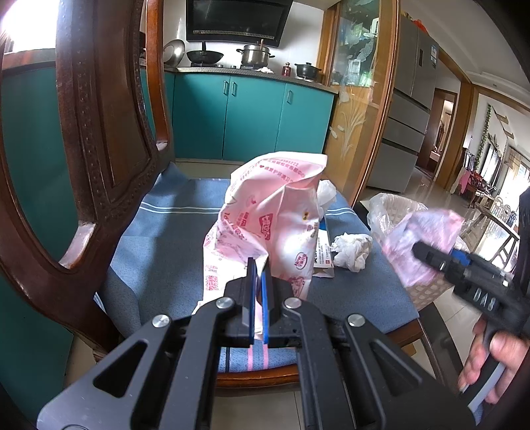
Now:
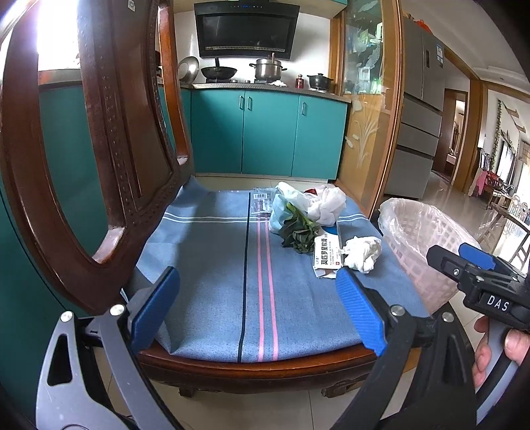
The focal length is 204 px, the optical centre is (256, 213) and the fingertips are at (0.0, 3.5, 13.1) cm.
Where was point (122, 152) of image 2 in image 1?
[94, 137]
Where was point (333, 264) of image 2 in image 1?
[322, 262]
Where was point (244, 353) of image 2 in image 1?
[232, 362]
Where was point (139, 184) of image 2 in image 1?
[113, 172]
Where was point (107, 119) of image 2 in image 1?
[79, 99]
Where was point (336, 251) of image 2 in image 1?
[325, 248]
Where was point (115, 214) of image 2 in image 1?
[85, 207]
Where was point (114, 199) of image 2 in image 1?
[83, 190]
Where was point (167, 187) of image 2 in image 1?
[144, 174]
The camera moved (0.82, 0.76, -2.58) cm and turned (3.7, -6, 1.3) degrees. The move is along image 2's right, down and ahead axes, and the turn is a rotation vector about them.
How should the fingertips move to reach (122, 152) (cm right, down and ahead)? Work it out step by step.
In image 1: (94, 137)
Lens distortion: too large to triangulate
Depth by eye ≈ 19.0 cm
Right of the camera ≈ -15.5 cm
Down from the camera ≈ -7.0 cm
From the fingertips = (right, down, depth) − fingertips = (-15.5, -7.0, 19.0) − (0.0, 3.5, 13.1) = (-15.5, -10.5, 5.9) cm
Between the fingers? no
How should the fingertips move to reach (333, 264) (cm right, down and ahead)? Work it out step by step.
In image 1: (322, 262)
Lens distortion: small
Corrected for the turn = (322, 262) rotated by (-3.7, 6, -1.3) degrees = (349, 277)
Disparity in x = 349 − 333 = 16 px
Pixels from centre = 349 − 256 = 93 px
Depth = (focal length × move right − pixels from centre × move ahead) ÷ disparity = (204 × 0.82 − 93 × (-2.58)) ÷ 16 = (167.28 − (-239.94)) ÷ 16 = 407.22 ÷ 16 = 25.5 cm
Right of the camera ≈ 10.2 cm
Down from the camera ≈ 6.8 cm
From the fingertips = (right, down, depth) − fingertips = (10.2, 6.8, 25.5) − (0.0, 3.5, 13.1) = (10.2, 3.3, 12.4) cm
Between the fingers? no
